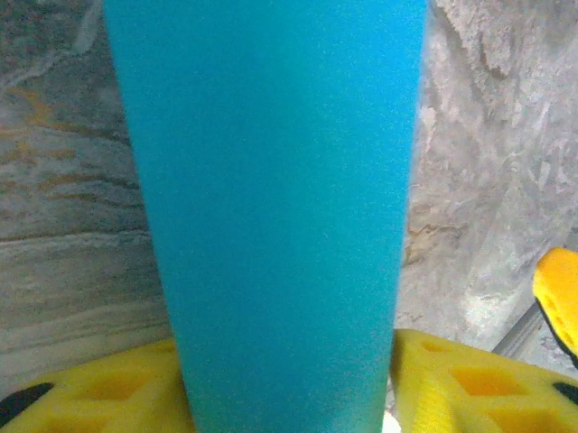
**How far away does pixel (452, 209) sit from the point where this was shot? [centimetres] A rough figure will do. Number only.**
17

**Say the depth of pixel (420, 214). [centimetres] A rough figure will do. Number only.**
15

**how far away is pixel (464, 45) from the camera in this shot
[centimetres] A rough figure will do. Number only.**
13

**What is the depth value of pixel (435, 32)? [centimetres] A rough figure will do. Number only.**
11

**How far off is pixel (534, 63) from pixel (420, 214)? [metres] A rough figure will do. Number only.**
0.11

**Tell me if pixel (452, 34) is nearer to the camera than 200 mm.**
yes

